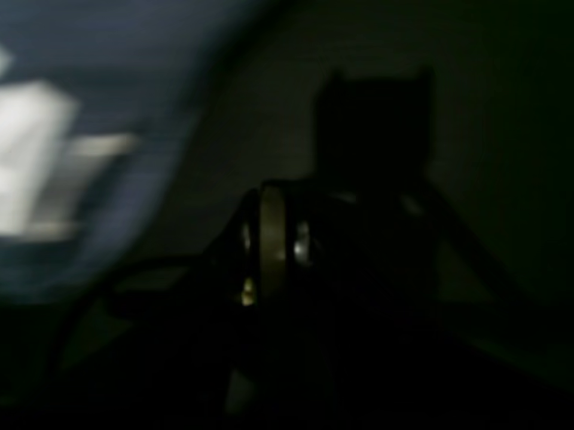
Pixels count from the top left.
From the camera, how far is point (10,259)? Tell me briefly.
Its depth is about 11.3 cm.
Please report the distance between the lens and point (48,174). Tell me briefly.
It's about 11.0 cm away.
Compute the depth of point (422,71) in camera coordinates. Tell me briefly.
Roughly 10.2 cm from the viewpoint.
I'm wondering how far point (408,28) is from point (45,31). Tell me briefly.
Just about 11.7 cm.
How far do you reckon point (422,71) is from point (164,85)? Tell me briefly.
It's about 8.2 cm.
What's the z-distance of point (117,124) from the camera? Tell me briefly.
It's roughly 10.7 cm from the lens.
